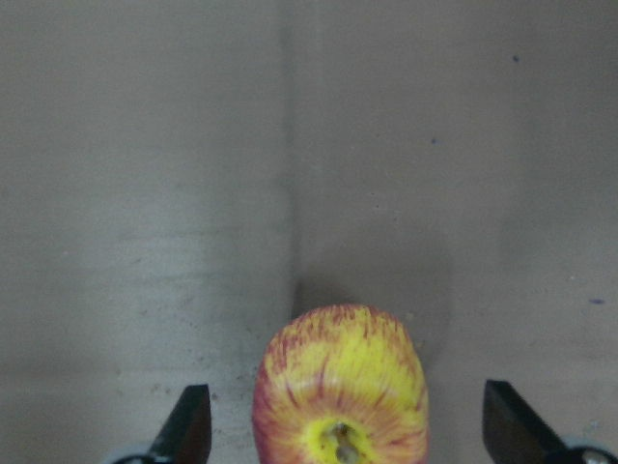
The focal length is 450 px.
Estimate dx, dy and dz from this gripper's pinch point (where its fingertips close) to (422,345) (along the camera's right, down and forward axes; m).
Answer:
(0.039, -0.007, 0.043)

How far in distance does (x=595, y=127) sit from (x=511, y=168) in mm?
39

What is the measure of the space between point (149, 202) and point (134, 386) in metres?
0.09

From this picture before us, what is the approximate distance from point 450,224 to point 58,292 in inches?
7.10

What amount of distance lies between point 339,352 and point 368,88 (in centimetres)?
11.1

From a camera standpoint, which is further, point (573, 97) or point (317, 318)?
point (573, 97)

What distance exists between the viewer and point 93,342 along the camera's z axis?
208mm

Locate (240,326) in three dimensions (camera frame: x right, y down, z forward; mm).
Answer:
(-32, 42, 205)

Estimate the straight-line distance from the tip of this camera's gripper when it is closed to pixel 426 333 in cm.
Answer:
6.0

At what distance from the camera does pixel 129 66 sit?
0.19 meters

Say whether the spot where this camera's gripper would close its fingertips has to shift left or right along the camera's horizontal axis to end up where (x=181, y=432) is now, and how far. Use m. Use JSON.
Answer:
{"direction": "left", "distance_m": 0.046}

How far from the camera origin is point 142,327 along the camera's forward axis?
206 mm

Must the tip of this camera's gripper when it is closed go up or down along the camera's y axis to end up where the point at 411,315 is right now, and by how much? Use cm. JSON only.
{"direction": "up", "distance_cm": 2.1}

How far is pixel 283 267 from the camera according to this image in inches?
7.91

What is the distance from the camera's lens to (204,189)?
0.650 feet

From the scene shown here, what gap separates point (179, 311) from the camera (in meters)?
0.20

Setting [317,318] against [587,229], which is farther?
[587,229]

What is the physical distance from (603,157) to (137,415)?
0.24 m

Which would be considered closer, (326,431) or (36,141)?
(326,431)

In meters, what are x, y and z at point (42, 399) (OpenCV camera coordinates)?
(-0.127, 0.079, 0.212)

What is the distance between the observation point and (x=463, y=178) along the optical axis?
0.19 metres

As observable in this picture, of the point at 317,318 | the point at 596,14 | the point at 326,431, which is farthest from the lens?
the point at 596,14

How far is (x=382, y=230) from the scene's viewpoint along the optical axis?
0.649ft

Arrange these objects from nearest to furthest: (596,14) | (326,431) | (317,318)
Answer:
(326,431), (317,318), (596,14)

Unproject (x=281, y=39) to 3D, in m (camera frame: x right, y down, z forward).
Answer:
(-0.012, -0.082, 0.190)

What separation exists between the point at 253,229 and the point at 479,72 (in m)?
0.12

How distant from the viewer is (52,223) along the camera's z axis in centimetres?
20.2
